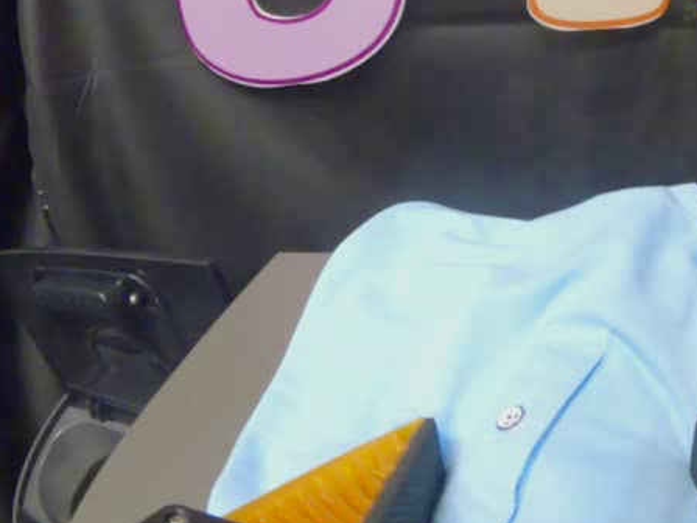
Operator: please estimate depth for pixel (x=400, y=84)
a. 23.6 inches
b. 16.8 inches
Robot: b.
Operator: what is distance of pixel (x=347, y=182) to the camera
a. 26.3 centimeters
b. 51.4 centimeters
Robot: b.
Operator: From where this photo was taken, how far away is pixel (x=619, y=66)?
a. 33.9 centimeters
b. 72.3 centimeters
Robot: a.
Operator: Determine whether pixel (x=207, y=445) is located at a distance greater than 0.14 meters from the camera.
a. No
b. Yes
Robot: b.
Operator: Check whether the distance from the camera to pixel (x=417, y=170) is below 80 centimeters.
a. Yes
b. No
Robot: a.
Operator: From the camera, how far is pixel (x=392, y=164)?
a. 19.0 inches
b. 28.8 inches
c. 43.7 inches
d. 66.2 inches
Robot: a.
